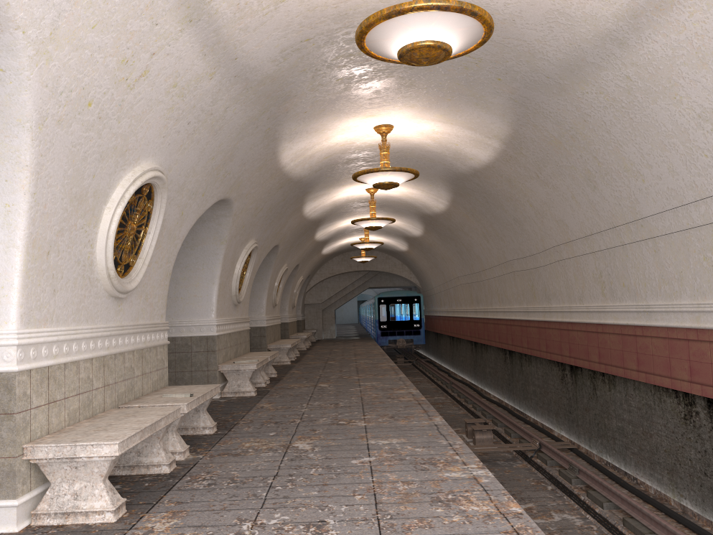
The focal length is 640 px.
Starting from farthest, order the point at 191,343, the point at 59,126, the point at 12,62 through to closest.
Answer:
the point at 191,343
the point at 59,126
the point at 12,62

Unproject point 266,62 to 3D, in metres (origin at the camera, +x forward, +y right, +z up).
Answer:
(6.00, -0.85, 1.93)

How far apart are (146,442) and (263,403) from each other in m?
3.84

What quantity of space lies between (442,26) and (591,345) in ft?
20.7

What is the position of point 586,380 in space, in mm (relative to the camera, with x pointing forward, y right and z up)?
(9781, 3520, -1738)

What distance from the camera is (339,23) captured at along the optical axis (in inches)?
231

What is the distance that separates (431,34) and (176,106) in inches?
90.2

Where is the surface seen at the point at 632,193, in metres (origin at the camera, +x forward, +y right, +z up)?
(7.07, 3.06, 0.82)

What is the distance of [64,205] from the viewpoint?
14.5 feet

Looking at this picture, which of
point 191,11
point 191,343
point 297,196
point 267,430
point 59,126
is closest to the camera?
point 59,126

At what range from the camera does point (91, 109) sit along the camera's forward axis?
4254 millimetres

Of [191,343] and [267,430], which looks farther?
[191,343]

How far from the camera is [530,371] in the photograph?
12.8 meters

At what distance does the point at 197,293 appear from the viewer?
393 inches

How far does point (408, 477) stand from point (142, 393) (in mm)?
2965

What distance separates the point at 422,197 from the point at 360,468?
9.97 meters

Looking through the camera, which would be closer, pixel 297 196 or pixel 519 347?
pixel 297 196

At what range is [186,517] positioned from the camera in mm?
4054

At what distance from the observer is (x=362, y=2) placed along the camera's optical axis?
5585mm

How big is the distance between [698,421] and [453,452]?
115 inches

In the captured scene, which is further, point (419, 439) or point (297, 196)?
point (297, 196)

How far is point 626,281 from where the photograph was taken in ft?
26.0

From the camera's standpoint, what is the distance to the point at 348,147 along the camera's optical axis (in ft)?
34.2
